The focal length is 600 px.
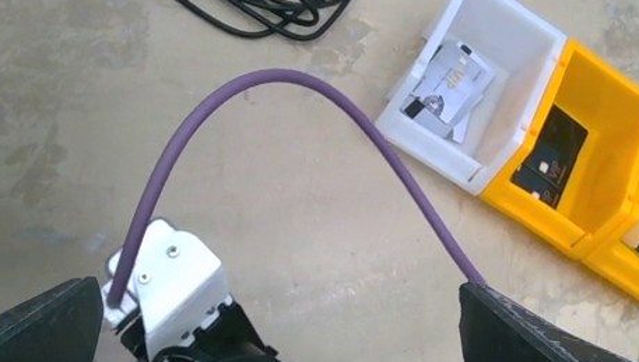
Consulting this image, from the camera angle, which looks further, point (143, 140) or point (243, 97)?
point (243, 97)

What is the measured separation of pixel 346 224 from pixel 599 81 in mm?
300

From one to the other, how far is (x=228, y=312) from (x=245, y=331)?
23mm

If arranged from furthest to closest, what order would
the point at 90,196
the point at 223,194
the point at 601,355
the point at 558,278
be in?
the point at 558,278, the point at 223,194, the point at 90,196, the point at 601,355

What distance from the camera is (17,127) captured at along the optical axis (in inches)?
19.72

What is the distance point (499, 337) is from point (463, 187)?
47.6 centimetres

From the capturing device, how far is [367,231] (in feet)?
1.844

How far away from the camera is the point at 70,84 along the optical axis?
52.5cm

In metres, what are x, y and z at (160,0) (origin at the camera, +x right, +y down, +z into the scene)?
(-0.153, -0.172, 0.574)

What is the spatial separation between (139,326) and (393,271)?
298 millimetres

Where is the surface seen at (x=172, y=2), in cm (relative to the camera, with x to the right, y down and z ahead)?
(-14.1, -17.2, 57.7)

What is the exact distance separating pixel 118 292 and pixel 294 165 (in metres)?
0.285

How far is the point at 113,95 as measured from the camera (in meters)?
0.533

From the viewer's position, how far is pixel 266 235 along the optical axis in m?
0.533

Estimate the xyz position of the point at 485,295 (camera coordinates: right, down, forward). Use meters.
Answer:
(0.036, 0.025, 0.129)

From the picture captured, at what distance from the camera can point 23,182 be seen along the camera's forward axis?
489 mm

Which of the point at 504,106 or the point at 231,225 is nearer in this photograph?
the point at 231,225

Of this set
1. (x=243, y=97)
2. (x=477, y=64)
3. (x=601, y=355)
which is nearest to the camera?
(x=601, y=355)

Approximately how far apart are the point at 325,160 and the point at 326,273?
10.8 centimetres

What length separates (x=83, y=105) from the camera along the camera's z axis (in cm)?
52.3

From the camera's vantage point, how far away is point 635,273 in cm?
58.0

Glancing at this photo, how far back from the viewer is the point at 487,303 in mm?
125

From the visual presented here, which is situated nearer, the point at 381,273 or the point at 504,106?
the point at 381,273
